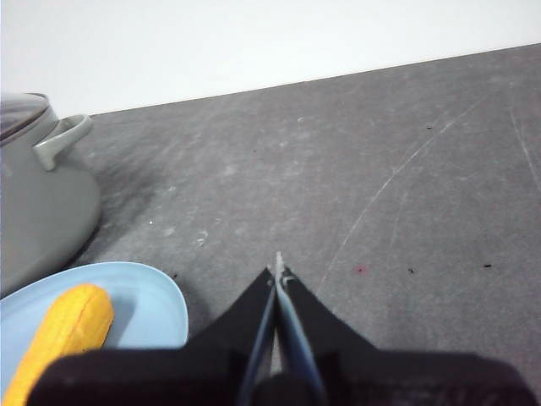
lens-to-point at (477, 275) distance (cm):
27.0
closer one (the point at (115, 203), the point at (34, 123)):
point at (34, 123)
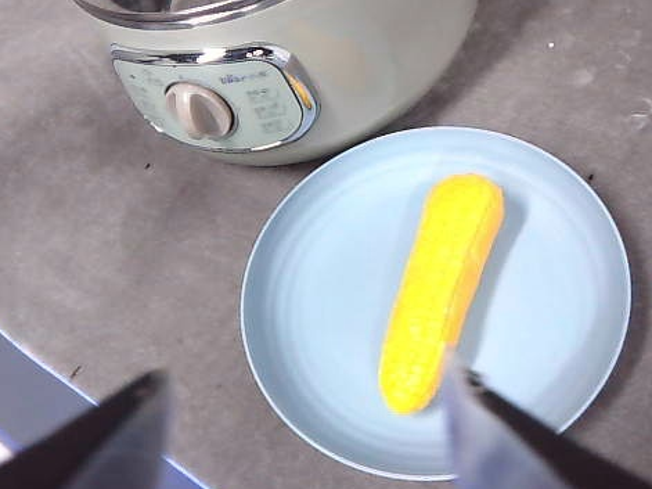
lens-to-point at (115, 247) distance (cm):
43.2
closer one (the point at (82, 151), the point at (633, 47)):
point at (633, 47)
